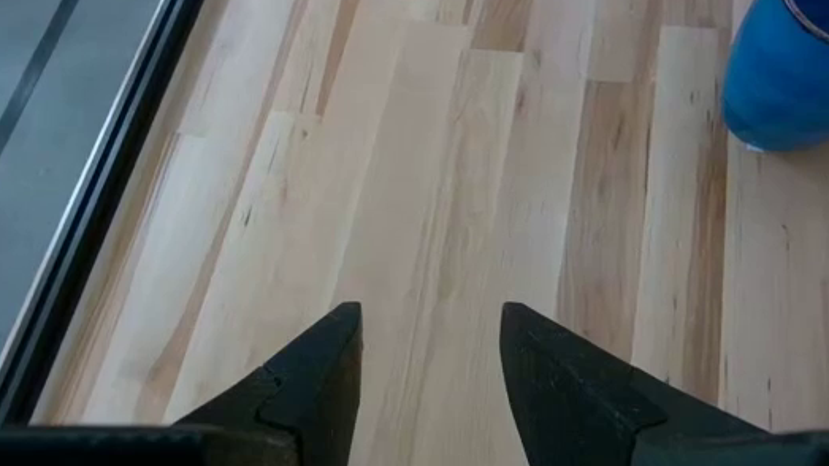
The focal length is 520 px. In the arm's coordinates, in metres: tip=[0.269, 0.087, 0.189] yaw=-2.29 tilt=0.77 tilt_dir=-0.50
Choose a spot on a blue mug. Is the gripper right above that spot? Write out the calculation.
Blue mug: pixel (817, 43)
Where the gripper would land: (485, 405)
Offset right in the image ≈ 0.158 m
Offset up in the image ≈ 0.140 m
Image right, in the arm's axes = (cos(yaw), sin(yaw)) = (cos(-2.29), sin(-2.29)) = (-0.659, -0.752)
Image up, in the arm's axes = (-sin(yaw), cos(yaw)) = (0.752, -0.659)
Move = offset right * image right + offset up * image up = 0.158 * (-0.659, -0.752) + 0.140 * (0.752, -0.659) = (0.001, -0.211) m
New position = tip + move = (0.269, 0.087) + (0.001, -0.211) = (0.270, -0.124) m
Length of the move = sqrt(0.001^2 + (-0.211)^2) = 0.211 m
Lined up (within 0.02 m)? 0.211 >= 0.02, so no
